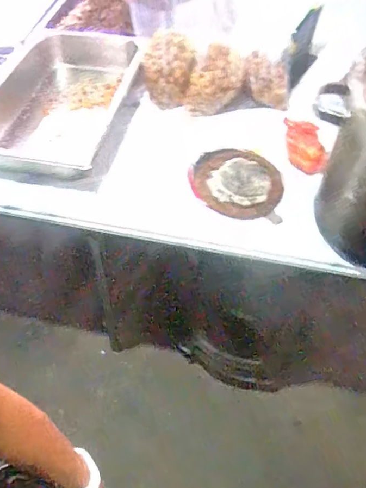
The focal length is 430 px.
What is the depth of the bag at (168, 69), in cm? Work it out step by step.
Opposite edges: (168, 29), (168, 109)
Actual span ≈ 20.1 cm
Apparent span = 109 - 29 = 80 px
Depth = focal length · actual span / apparent span = 430 · 20.1 / 80 = 108.0 cm
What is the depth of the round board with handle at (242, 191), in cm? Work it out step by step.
Opposite edges: (190, 186), (284, 186)
Actual span ≈ 20.1 cm
Apparent span = 284 - 190 = 94 px
Depth = focal length · actual span / apparent span = 430 · 20.1 / 94 = 91.9 cm
